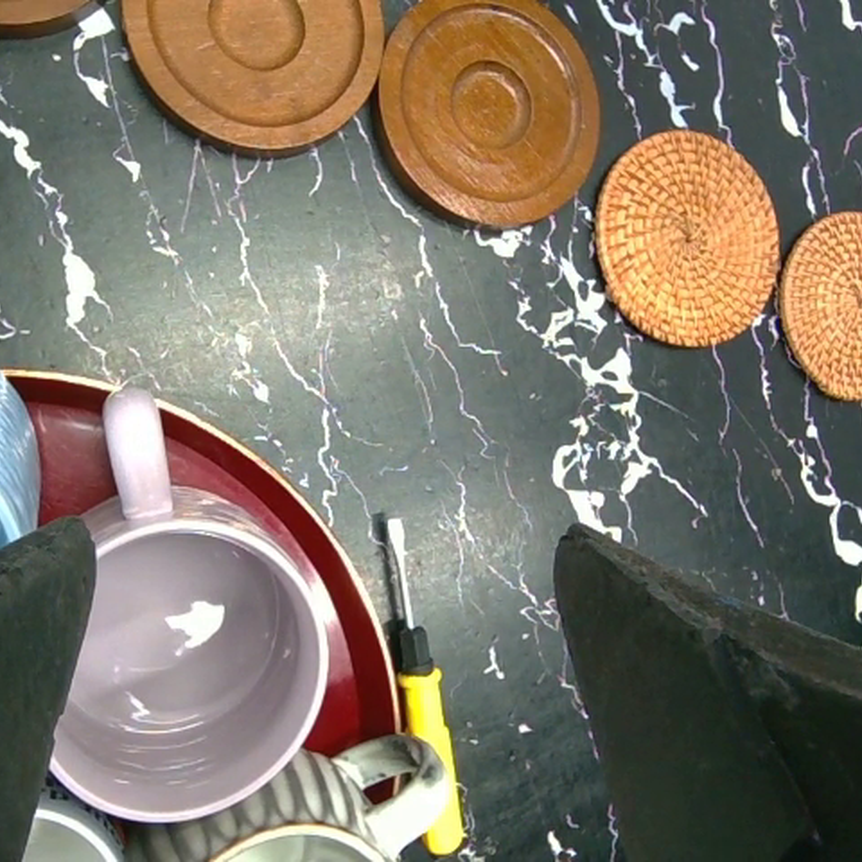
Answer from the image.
**Splitting the photo into two halves along a vertical line through the gripper, is the mauve cup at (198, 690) found in the right or left part?**
left

**To get closer to the mauve cup, which way should the gripper slide sideways in the camera's view, right or left?**
left

